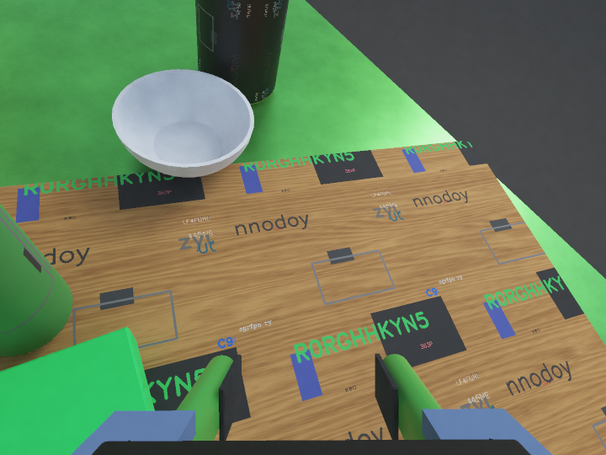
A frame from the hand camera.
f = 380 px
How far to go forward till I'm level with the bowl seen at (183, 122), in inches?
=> about 6.8 in
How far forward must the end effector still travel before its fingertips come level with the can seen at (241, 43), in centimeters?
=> about 14.8 cm
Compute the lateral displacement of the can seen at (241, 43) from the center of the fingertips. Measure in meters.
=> left 0.052 m
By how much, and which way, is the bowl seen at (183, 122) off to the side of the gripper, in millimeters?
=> left 107 mm
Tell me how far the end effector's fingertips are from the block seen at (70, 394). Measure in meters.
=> about 0.124 m
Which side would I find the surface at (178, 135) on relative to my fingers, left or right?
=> left
